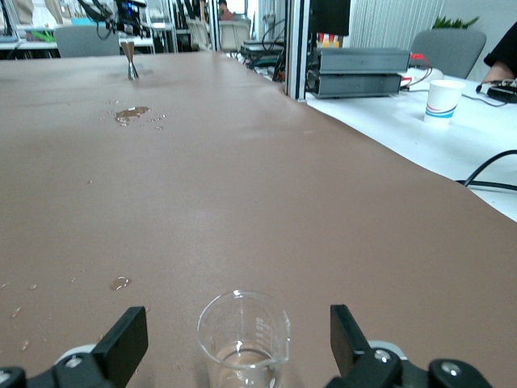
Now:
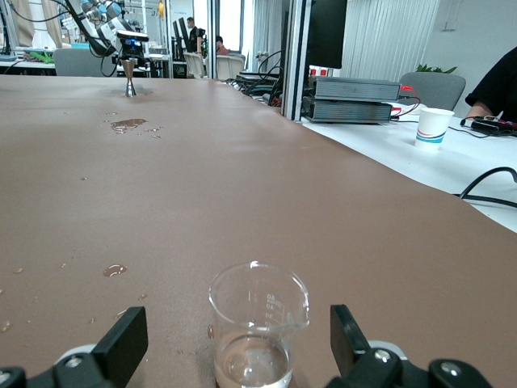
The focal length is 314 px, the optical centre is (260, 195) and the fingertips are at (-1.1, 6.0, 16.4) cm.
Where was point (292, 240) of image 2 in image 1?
[292, 242]
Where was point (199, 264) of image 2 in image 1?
[199, 273]
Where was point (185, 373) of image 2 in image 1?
[184, 387]
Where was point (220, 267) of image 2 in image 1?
[221, 275]
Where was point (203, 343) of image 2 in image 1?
[201, 358]
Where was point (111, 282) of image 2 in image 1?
[117, 296]
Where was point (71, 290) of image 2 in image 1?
[81, 306]
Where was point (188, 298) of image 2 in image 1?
[189, 311]
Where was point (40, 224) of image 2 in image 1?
[50, 235]
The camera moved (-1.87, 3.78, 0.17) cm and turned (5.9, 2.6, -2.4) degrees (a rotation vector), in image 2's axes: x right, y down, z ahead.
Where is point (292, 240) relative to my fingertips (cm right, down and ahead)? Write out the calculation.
In image 1: (292, 242)
Lens distortion: small
With the camera's turn undone = (292, 242) rotated by (-5.9, -2.6, 2.4) degrees = (275, 277)
Parallax in y = 277 - 240 = 37 px
Pixels from centre = 277 - 195 = 82 px
Depth = (focal length * move down - pixels from centre * move ahead) / parallax = (314 * 3.78 - 82 * 0.17) / 37 = (1186.92 - 13.94) / 37 = 1172.98 / 37 = 31.7 cm
Right of the camera = (x - centre x) * depth / focal length = (292 - 260) * 31.7 / 314 = 3.2 cm
Down from the camera = (y - centre y) * depth / focal length = (240 - 195) * 31.7 / 314 = 4.5 cm
Offset = (right, down, depth) - fingertips = (3.2, 4.5, 31.7) - (-1.1, 6.0, 16.4) = (4.3, -1.5, 15.3) cm
Between the fingers? no
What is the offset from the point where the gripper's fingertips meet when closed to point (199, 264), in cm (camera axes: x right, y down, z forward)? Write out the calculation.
In image 1: (199, 273)
Lens distortion: small
With the camera's turn undone = (199, 273) rotated by (-5.9, -2.6, 2.4) degrees = (178, 306)
Parallax in y = 306 - 264 = 42 px
Pixels from centre = 306 - 195 = 111 px
Depth = (focal length * move down - pixels from centre * move ahead) / parallax = (314 * 3.78 - 111 * 0.17) / 42 = (1186.92 - 18.87) / 42 = 1168.05 / 42 = 27.8 cm
Right of the camera = (x - centre x) * depth / focal length = (199 - 260) * 27.8 / 314 = -5.4 cm
Down from the camera = (y - centre y) * depth / focal length = (264 - 195) * 27.8 / 314 = 6.1 cm
Offset = (right, down, depth) - fingertips = (-5.4, 6.1, 27.8) - (-1.1, 6.0, 16.4) = (-4.3, 0.1, 11.4) cm
Between the fingers? no
